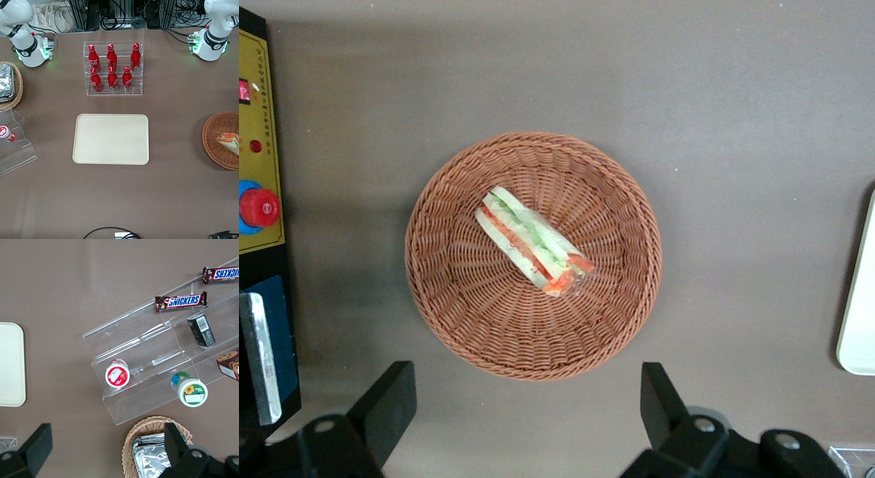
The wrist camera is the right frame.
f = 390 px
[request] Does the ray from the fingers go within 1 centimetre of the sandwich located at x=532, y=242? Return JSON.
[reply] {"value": false}
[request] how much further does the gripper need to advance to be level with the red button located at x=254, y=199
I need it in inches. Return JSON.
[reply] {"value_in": 9.8}
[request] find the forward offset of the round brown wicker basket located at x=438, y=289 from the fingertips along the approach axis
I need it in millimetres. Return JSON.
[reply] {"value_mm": 302}
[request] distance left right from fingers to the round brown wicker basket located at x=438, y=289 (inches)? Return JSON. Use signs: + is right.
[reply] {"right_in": -5.3}
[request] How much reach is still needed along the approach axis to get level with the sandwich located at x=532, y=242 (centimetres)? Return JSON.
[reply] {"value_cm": 22.3}
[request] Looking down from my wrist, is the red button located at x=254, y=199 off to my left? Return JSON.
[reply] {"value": true}
